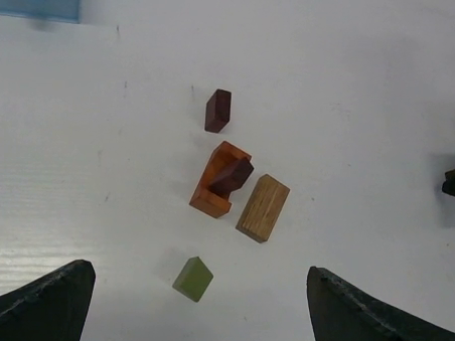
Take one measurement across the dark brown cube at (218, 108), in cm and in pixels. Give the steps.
Real span ≈ 3.9 cm
Opposite edges: (216, 132), (220, 89)
Span in pixels = √((220 - 216)² + (132 - 89)²) = 43 px
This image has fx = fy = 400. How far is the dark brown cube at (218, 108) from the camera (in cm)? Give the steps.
Depth = focal length · real span / span in pixels = 400 · 3.9 / 43 = 36.3 cm
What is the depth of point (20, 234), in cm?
30.9
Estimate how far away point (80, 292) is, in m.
0.138
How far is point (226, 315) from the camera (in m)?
0.357
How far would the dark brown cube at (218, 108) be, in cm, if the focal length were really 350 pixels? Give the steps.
Depth = focal length · real span / span in pixels = 350 · 3.9 / 43 = 31.7 cm
